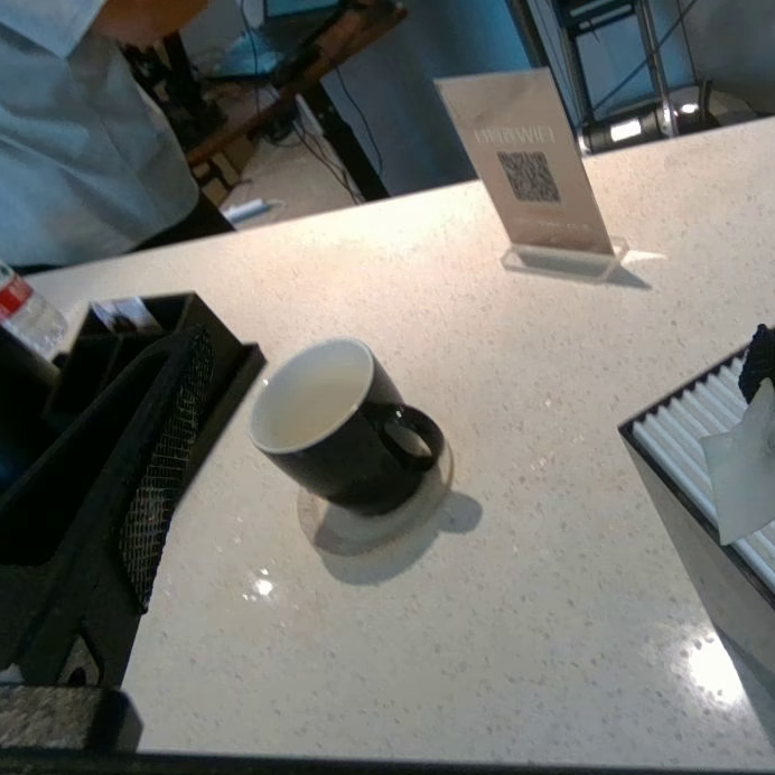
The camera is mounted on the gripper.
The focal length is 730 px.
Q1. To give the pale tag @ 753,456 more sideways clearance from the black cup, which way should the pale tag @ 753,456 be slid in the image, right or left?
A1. right

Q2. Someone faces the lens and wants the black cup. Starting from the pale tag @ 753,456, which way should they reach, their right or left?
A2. right

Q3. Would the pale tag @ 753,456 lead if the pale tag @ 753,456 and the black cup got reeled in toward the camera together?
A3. yes

